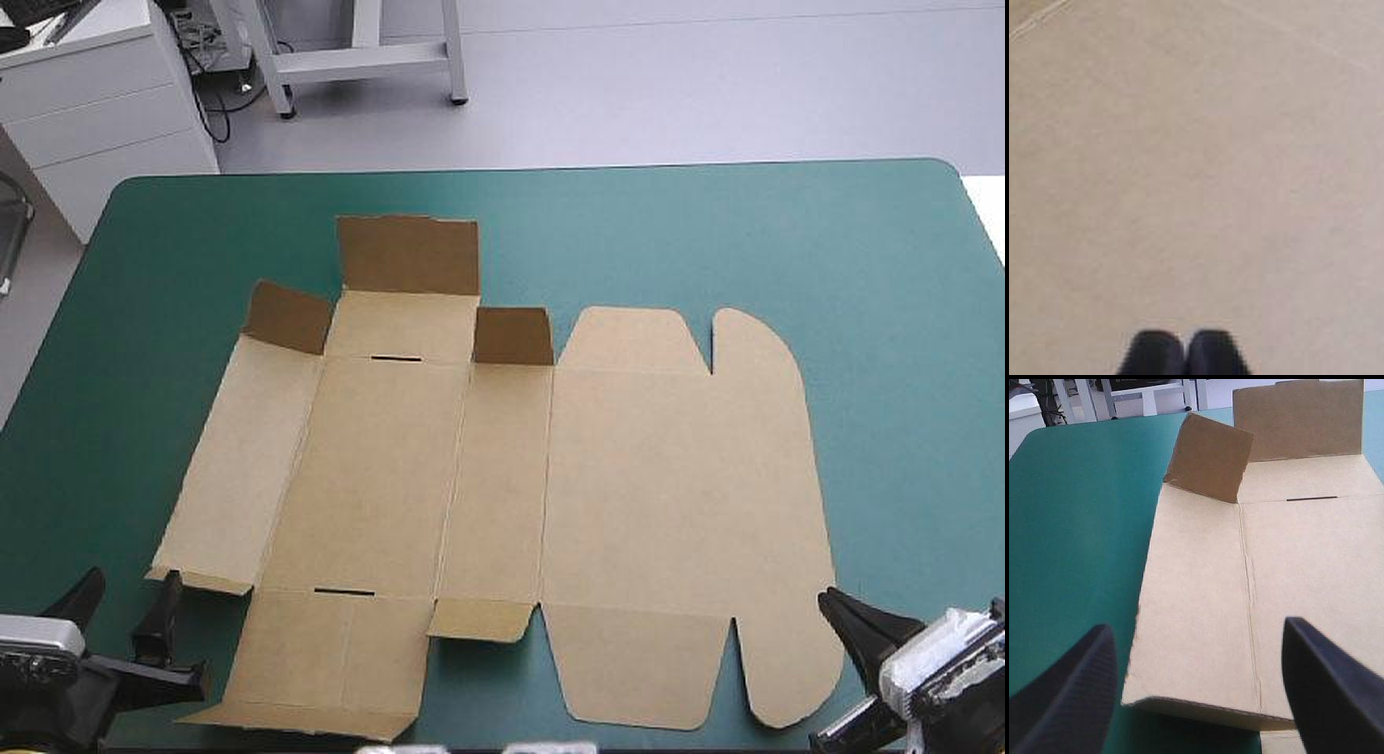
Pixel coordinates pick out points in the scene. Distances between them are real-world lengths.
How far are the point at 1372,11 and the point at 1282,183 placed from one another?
152mm

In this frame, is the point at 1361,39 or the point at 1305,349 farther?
the point at 1361,39

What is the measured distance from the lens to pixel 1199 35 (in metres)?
0.442

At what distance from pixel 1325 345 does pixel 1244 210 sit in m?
0.068

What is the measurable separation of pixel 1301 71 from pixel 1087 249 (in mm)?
159

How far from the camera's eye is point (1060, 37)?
0.422 m

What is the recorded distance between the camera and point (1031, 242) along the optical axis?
33.5 cm

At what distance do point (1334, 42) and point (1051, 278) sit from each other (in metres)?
0.212

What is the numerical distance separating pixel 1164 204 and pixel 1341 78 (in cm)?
13.0

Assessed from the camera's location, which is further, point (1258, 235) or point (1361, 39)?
point (1361, 39)

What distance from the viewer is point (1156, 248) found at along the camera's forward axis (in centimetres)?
34.3

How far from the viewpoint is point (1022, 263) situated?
1.072 ft

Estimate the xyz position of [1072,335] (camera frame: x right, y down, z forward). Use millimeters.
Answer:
(-43, 52, 309)

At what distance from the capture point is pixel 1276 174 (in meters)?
0.383

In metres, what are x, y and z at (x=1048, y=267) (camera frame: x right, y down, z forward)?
(-0.055, 0.030, 0.328)

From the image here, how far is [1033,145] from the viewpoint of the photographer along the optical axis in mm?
370

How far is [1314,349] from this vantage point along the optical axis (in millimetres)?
323

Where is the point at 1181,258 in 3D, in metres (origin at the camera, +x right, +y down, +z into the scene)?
(-0.006, 0.027, 0.341)

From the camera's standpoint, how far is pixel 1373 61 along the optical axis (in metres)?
0.452

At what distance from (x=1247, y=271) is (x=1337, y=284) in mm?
35

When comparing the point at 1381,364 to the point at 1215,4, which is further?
the point at 1215,4
